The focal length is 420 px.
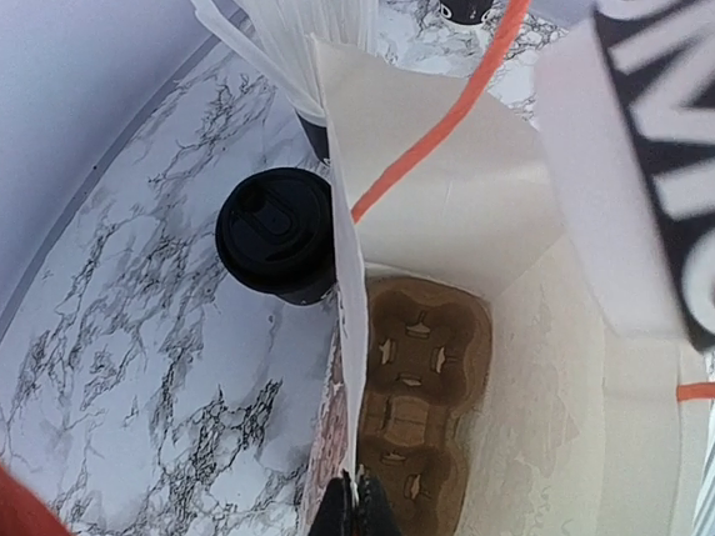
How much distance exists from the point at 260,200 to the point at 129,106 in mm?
330

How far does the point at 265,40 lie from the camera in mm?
257

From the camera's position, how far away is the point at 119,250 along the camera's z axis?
0.401 meters

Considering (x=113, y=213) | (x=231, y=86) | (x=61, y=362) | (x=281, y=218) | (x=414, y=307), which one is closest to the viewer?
(x=281, y=218)

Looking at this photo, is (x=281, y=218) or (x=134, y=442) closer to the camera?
(x=281, y=218)

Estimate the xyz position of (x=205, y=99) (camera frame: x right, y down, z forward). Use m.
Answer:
(-0.180, -0.202, 0.454)

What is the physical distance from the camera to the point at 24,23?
271mm

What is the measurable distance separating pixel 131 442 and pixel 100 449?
0.134ft

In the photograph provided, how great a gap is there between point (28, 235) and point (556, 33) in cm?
72.0

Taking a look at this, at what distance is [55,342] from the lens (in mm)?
374

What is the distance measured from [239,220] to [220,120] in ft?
0.779

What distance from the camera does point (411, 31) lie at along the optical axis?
18.44 inches

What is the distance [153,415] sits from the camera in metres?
0.348

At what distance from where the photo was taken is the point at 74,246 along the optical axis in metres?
0.407

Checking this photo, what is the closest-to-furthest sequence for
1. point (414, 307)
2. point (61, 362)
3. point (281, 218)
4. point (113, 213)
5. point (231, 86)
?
point (281, 218) → point (414, 307) → point (61, 362) → point (113, 213) → point (231, 86)

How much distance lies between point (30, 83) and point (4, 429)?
1.268 feet

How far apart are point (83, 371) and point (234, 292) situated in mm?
189

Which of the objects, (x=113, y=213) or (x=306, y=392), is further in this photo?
(x=113, y=213)

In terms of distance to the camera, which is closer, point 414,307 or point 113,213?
point 414,307

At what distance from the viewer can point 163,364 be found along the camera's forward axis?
362 mm

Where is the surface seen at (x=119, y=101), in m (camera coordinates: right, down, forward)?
(-0.291, -0.206, 0.435)

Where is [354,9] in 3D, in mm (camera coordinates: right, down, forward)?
(-2, -194, 276)

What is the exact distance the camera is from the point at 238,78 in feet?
1.511
